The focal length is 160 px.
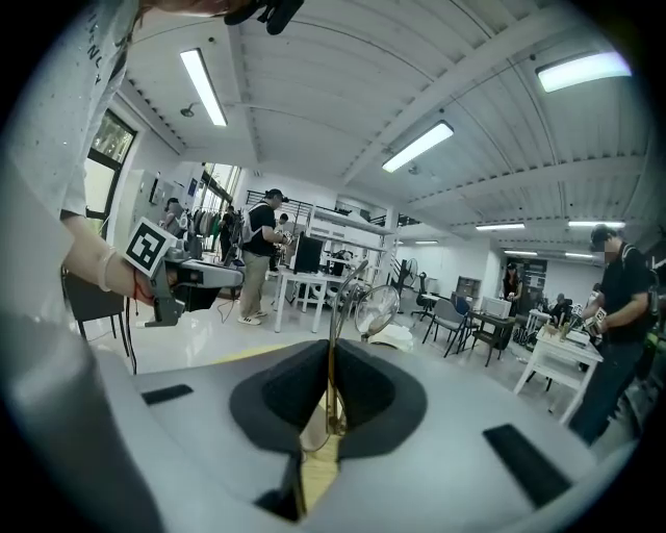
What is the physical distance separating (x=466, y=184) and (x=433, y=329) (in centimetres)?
291.1

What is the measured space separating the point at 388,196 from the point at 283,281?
331.9 centimetres

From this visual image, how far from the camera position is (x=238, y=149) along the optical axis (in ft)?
8.21

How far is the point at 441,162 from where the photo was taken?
1985 millimetres

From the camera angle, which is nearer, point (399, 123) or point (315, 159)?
point (399, 123)

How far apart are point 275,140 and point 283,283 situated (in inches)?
98.88

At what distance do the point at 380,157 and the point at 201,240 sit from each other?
4.67m

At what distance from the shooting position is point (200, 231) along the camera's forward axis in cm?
369.6

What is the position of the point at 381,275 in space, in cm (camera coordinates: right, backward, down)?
(120.8, -375.0, 27.1)

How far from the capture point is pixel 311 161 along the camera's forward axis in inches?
114.27

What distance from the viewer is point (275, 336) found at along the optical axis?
1.75m

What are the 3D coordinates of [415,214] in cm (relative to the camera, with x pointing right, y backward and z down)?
(225.9, -385.8, -133.4)

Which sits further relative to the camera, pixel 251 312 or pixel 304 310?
pixel 304 310

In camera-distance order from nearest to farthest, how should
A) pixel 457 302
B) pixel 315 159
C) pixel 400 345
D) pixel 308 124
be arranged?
pixel 400 345, pixel 308 124, pixel 457 302, pixel 315 159

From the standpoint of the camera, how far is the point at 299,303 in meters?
3.06

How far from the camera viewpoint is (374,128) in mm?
1735

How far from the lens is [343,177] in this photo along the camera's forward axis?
3241 millimetres
